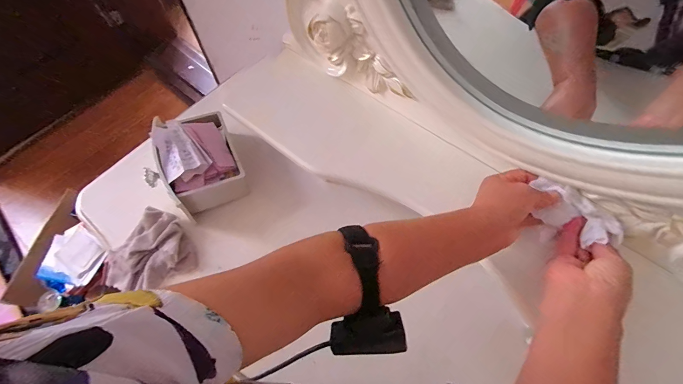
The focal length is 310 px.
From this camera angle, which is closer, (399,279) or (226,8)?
(399,279)

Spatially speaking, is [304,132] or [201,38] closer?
[304,132]

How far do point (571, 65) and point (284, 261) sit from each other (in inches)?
15.89

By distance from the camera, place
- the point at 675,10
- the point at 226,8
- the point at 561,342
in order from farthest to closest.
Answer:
the point at 226,8, the point at 675,10, the point at 561,342

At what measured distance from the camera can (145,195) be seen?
59.9 cm

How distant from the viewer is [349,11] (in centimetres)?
37.8

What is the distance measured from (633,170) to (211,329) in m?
0.366

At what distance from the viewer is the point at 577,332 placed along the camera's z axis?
0.837 ft

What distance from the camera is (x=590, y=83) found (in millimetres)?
377

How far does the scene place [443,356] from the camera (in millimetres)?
393

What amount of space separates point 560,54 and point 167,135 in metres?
0.560

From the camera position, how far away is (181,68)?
170.6 cm

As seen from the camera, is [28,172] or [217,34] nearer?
[217,34]

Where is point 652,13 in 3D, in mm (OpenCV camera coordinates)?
(457, -262, 462)

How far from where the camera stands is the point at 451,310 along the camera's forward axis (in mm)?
410

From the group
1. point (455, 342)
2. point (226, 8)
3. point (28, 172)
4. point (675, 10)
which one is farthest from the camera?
point (28, 172)

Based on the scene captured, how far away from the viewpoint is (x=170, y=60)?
1.643 meters

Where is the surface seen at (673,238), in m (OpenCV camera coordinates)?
(0.340, 0.048, 0.322)

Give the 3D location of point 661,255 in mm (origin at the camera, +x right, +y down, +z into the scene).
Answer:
(344, 68, 338)

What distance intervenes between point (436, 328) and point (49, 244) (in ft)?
3.093

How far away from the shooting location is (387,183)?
643 millimetres

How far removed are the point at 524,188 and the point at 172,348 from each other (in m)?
0.336

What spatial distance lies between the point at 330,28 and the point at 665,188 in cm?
38.2
